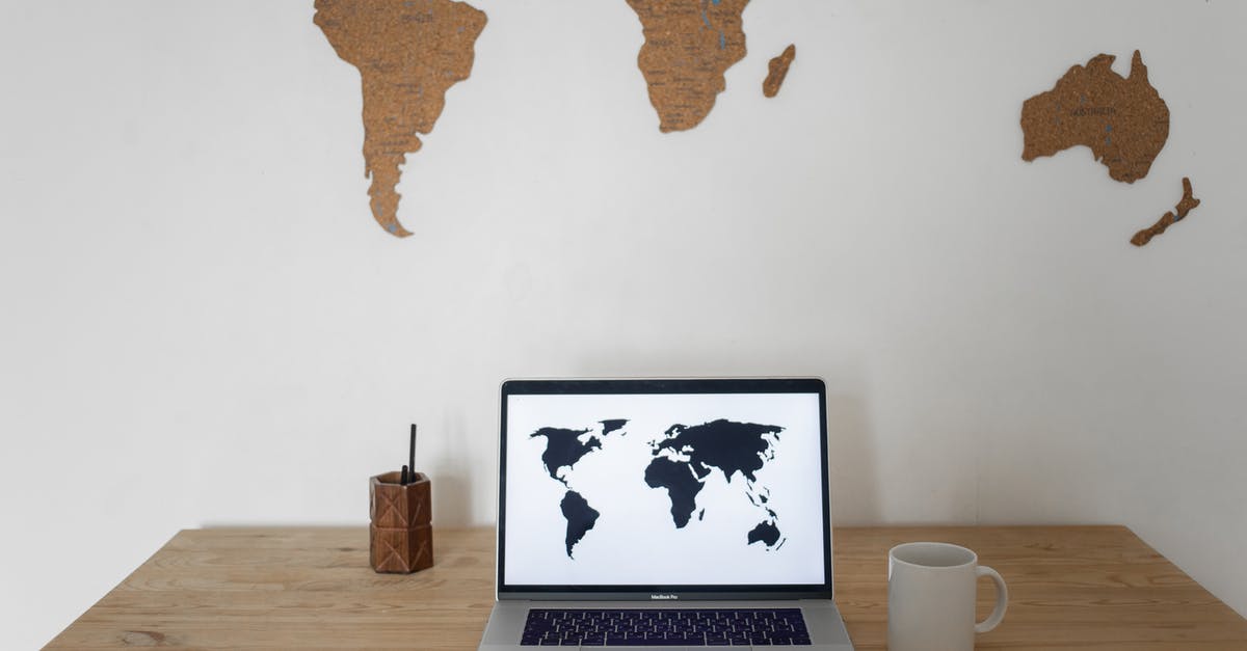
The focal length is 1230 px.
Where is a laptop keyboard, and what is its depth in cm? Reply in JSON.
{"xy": [665, 626], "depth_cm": 121.7}
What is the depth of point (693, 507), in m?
1.29
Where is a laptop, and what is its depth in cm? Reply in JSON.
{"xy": [662, 516], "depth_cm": 129.2}
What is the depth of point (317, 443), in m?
1.50
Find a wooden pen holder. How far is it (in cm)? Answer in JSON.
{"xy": [399, 524], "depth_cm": 134.9}
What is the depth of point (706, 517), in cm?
129.2
